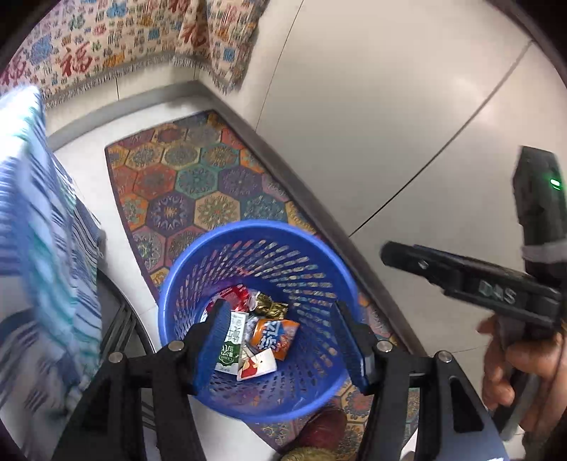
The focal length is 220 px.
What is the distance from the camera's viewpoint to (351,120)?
0.356 m

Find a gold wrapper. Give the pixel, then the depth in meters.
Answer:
[271,306], 0.445 meters

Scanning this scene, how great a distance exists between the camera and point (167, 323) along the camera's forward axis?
198 mm

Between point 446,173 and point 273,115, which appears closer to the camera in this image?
point 446,173

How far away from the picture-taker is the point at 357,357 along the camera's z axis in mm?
73

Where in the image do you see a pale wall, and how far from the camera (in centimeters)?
(389, 106), 28.1 centimeters

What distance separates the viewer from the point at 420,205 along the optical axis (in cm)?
33.2

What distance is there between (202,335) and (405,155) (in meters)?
0.394

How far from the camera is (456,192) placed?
261 millimetres

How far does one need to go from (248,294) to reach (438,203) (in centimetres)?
41.7

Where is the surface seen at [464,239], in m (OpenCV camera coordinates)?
(0.332, -0.010, 0.280)

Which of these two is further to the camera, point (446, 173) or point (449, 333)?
point (449, 333)

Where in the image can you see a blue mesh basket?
(255, 227)

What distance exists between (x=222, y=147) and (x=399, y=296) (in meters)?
0.706

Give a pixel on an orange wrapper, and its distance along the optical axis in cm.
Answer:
(274, 334), 39.4 cm

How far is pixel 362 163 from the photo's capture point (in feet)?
1.287

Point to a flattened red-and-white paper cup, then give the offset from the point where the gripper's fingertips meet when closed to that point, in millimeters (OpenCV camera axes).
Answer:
(257, 365), offset (-42, 195, 234)

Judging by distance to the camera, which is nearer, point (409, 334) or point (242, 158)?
point (409, 334)

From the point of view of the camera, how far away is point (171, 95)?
0.688 m

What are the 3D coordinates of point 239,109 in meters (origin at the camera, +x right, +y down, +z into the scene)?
(-0.127, -0.438, 0.594)

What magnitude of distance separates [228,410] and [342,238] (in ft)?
1.587

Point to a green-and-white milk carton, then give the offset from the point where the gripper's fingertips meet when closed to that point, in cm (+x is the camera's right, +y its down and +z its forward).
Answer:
(231,342), offset (-8.6, 14.3, 23.0)

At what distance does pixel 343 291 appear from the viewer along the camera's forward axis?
29.2 centimetres
